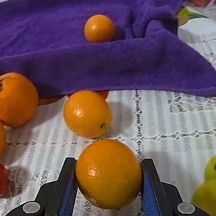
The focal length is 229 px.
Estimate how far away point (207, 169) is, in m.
0.130
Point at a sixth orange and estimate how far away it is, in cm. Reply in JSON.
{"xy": [108, 174], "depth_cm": 9.7}
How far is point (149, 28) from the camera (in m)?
0.193
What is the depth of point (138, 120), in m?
0.167
